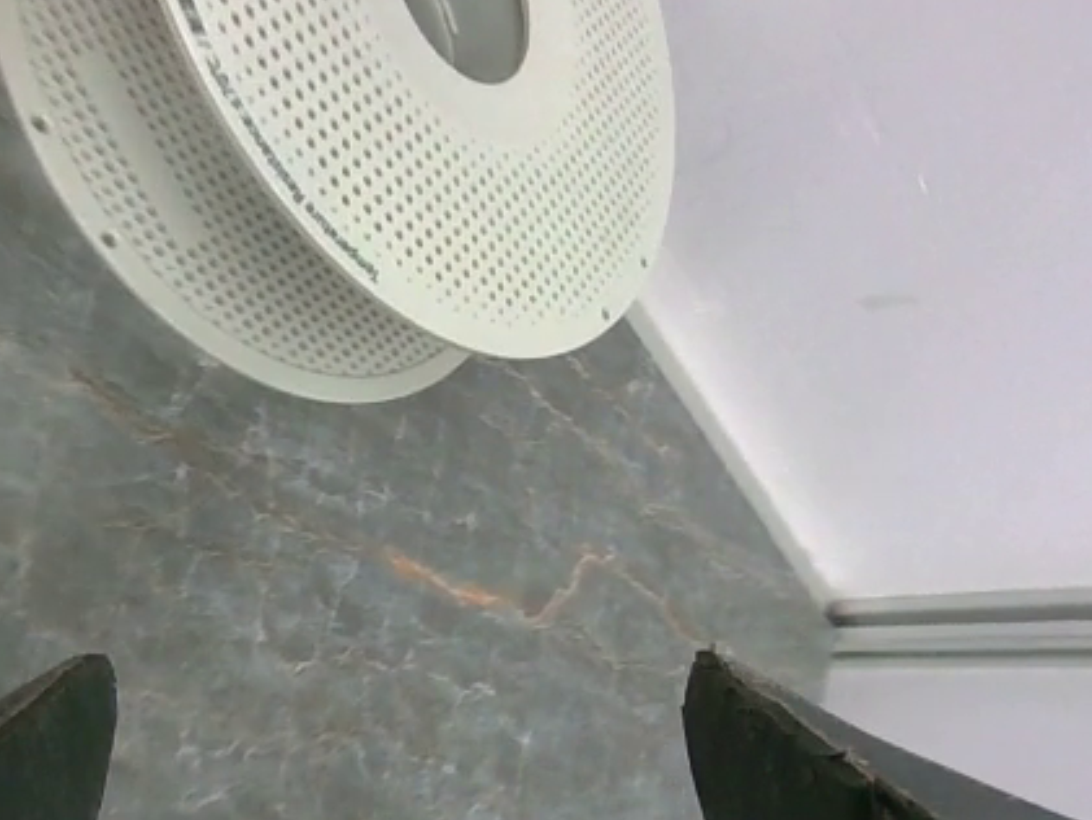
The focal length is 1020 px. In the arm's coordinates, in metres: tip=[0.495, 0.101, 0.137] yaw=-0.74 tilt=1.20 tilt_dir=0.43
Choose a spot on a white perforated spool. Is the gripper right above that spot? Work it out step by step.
White perforated spool: pixel (141, 162)
Where the gripper would land: (28, 698)
Offset right in the picture ~ 0.021 m
Offset up in the picture ~ 0.138 m
Picture right, in the arm's axes = (cos(yaw), sin(yaw)) = (cos(-0.74), sin(-0.74)) = (0.738, -0.674)
Picture up, in the arm's axes = (-sin(yaw), cos(yaw)) = (0.674, 0.738)
Move = offset right * picture right + offset up * picture up = 0.021 * (0.738, -0.674) + 0.138 * (0.674, 0.738) = (0.109, 0.088) m
Goal = tip + move = (0.495, 0.101) + (0.109, 0.088) = (0.604, 0.189) m
Length of the move = sqrt(0.109**2 + 0.088**2) = 0.140 m
Lined up (within 0.02 m)? 0.140 >= 0.02, so no
